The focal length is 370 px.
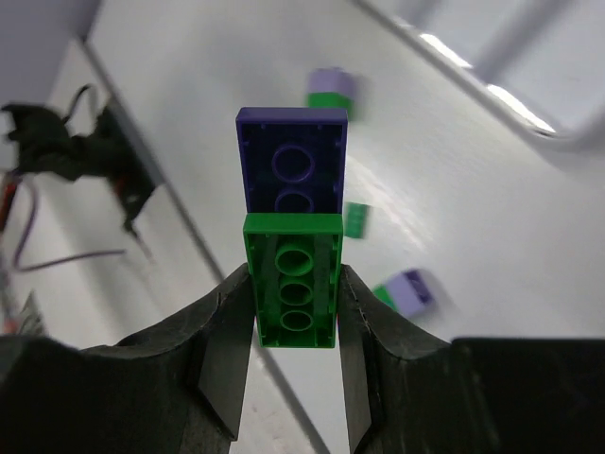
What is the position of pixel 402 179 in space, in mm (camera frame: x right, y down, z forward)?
(79, -39, 319)

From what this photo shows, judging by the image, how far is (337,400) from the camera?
0.359m

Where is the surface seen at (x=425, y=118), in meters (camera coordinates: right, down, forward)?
(0.096, -0.088, 0.306)

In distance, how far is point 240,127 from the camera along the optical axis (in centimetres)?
10.9

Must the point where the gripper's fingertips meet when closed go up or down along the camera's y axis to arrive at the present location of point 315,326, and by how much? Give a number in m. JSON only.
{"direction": "down", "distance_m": 0.023}

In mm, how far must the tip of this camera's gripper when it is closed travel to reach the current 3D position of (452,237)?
188

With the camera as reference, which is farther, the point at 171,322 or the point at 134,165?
the point at 134,165

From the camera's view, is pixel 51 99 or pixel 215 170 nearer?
pixel 215 170

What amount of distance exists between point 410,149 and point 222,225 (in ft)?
0.806

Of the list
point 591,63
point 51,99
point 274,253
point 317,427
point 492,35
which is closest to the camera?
point 274,253

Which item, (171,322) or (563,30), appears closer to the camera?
(171,322)

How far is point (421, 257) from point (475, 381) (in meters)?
0.290

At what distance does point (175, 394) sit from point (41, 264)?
0.919 metres

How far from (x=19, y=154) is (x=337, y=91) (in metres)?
0.401

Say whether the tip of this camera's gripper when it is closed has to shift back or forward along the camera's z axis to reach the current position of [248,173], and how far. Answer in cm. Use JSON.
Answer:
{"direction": "back", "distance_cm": 2.8}

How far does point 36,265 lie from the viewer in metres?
0.817

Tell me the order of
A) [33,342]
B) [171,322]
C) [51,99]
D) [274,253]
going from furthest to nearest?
[51,99] > [274,253] > [171,322] > [33,342]

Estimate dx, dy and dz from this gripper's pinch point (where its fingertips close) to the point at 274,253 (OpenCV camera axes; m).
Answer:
(-0.007, -0.009, -0.021)

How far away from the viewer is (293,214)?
0.407ft

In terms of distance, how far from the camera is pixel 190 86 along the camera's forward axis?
488 millimetres

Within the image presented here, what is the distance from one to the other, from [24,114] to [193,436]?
545 millimetres

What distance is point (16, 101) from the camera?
714 mm

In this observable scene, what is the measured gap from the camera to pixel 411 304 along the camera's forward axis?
0.931ft

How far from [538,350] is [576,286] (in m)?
0.269

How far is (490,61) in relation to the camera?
27.2cm

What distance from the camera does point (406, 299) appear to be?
0.287 metres

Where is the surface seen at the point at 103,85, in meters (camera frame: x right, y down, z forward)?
(-0.346, -0.233, 0.616)
